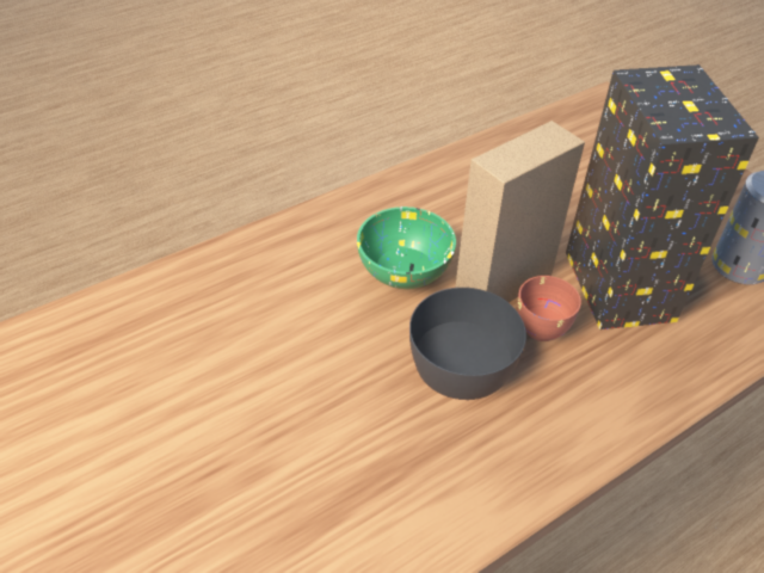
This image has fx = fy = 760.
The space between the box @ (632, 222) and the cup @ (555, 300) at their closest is 0.03 meters.
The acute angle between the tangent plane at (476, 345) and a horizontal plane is 0°.
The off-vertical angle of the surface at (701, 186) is 0°.
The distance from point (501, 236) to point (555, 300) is 0.12 meters.
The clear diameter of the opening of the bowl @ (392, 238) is 0.11 meters.
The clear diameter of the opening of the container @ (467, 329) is 0.11 meters.
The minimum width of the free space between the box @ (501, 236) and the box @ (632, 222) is 0.03 meters.
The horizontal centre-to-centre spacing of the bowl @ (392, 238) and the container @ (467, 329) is 0.15 meters.
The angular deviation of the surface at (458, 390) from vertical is 11°.
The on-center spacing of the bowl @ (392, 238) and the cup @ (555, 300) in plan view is 0.17 meters.
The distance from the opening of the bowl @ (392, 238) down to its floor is 0.04 meters.
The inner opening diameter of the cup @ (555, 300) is 0.06 meters.
